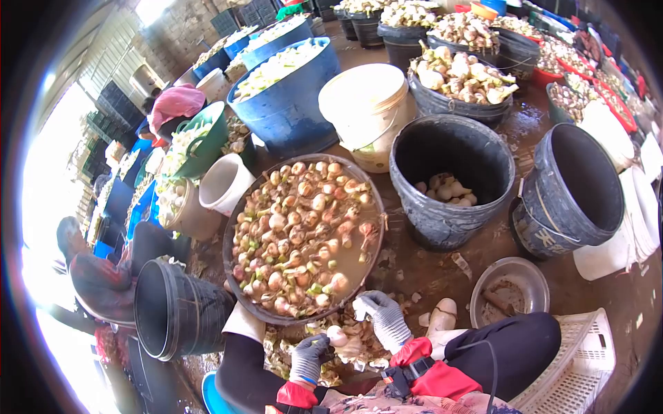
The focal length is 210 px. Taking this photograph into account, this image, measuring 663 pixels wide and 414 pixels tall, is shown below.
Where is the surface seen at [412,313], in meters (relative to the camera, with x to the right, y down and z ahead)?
(0.207, 0.338, 0.648)

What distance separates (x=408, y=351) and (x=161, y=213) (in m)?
1.175

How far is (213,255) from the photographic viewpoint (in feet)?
3.266

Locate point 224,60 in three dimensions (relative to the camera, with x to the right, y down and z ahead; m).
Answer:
(-1.810, -2.188, 2.064)

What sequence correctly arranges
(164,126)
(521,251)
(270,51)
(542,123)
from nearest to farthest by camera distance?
(521,251) < (542,123) < (270,51) < (164,126)

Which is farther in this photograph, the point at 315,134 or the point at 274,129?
the point at 315,134

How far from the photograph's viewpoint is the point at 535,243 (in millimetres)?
508

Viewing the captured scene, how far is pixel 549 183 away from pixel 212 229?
1.408 metres

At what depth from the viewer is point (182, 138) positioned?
3.037 ft

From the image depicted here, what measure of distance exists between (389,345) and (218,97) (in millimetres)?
2362

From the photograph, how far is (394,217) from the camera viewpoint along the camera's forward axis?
87.6cm

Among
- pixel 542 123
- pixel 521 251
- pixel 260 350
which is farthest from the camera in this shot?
pixel 542 123

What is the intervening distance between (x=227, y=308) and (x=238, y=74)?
2.118 metres

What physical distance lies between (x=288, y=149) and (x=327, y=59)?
1.533ft

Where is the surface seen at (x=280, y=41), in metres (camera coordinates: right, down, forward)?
(-0.467, -1.141, 1.021)

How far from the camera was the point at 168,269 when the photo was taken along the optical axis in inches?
19.32

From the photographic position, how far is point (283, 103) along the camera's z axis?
728 mm

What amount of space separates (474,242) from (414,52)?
108.9 centimetres

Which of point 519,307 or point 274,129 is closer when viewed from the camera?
point 519,307

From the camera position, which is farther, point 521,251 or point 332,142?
point 332,142

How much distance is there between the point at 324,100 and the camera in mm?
679

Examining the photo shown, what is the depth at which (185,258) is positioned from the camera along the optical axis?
102.3 centimetres

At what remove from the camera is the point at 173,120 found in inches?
52.57
